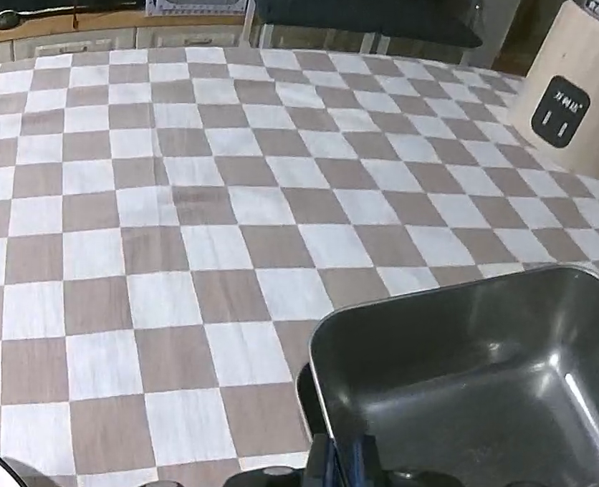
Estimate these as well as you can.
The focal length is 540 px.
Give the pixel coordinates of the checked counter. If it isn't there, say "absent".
x=204, y=201
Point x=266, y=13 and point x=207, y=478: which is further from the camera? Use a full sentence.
Looking at point x=266, y=13 and point x=207, y=478, the one further back is point x=266, y=13.
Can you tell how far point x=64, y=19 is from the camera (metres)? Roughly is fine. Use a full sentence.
The z-distance from the camera to point x=64, y=19 is 1.74 metres.
